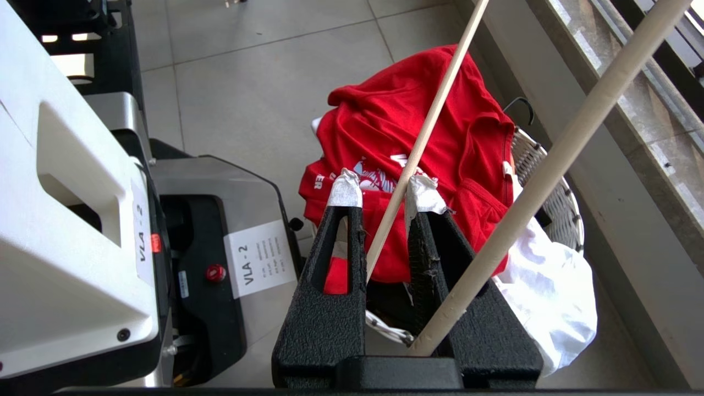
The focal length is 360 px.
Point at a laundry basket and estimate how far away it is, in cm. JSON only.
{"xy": [565, 227], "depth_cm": 49.0}
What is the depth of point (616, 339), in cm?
73.6
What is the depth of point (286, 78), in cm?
101.2
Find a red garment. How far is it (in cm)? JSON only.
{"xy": [370, 127], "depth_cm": 48.1}
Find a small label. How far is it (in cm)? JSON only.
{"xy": [182, 273], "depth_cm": 56.4}
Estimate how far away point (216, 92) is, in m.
1.003
